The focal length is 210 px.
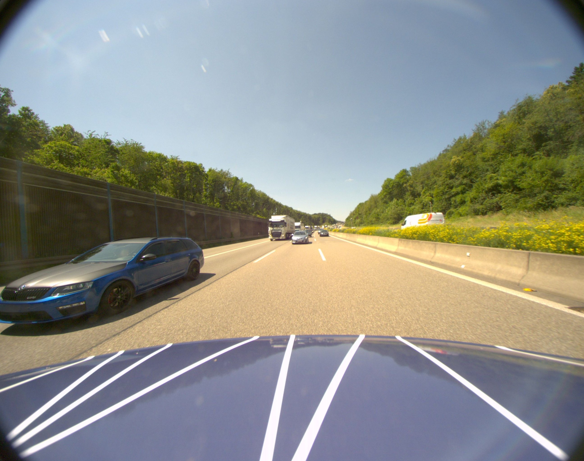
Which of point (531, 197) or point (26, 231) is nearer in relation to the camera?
point (26, 231)

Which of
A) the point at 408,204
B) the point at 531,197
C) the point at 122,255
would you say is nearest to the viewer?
the point at 122,255

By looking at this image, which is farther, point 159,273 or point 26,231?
point 26,231

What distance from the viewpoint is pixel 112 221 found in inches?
520

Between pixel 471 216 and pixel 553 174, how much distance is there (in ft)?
38.3

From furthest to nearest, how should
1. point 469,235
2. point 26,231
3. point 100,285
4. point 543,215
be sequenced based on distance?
point 543,215
point 26,231
point 469,235
point 100,285

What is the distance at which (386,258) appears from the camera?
1070cm

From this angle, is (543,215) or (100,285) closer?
(100,285)

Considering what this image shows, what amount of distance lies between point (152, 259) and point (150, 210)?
13438 millimetres

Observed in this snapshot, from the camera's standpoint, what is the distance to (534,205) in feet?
89.9

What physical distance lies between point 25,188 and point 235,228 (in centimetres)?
2531

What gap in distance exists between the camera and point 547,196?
2715cm

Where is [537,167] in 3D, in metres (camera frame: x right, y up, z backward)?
(33.89, 9.08, -28.39)

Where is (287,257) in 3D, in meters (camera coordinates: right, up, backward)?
(-0.33, -1.49, -12.24)

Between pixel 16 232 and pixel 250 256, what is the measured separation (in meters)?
10.3

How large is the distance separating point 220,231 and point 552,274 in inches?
1135

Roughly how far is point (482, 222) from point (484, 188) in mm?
11392

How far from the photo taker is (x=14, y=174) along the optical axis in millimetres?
8914

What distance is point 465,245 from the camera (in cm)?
726

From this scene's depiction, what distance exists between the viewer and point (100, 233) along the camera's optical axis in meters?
12.4

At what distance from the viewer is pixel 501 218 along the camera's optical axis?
3109cm

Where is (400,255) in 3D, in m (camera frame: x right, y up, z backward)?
(5.81, -1.23, -11.09)

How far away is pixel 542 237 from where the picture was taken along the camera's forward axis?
17.7 ft
